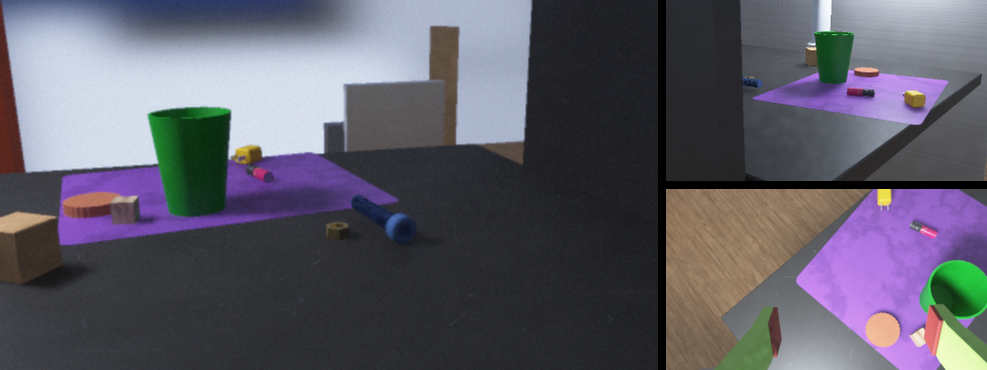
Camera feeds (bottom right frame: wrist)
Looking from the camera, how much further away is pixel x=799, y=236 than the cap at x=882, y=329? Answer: Subtracting the depth of the cap at x=882, y=329 from that of pixel x=799, y=236 gives 1065 mm.
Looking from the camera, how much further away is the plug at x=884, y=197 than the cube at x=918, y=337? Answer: Subtracting the depth of the cube at x=918, y=337 from that of the plug at x=884, y=197 gives 66 mm.
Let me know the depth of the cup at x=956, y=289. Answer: The cup at x=956, y=289 has a depth from the camera of 434 mm.
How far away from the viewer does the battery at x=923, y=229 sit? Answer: From the viewpoint of this photo, the battery at x=923, y=229 is 478 mm away.
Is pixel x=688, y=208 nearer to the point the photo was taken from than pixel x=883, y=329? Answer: No
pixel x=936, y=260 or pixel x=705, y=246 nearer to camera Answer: Comparing pixel x=936, y=260 and pixel x=705, y=246, the smaller distance from the camera belongs to pixel x=936, y=260.
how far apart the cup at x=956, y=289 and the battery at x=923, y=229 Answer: Taking depth into account, the cup at x=956, y=289 and the battery at x=923, y=229 are 124 mm apart.
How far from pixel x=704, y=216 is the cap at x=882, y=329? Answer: A string stretched from the cap at x=882, y=329 to pixel x=704, y=216 would measure 1524 mm.
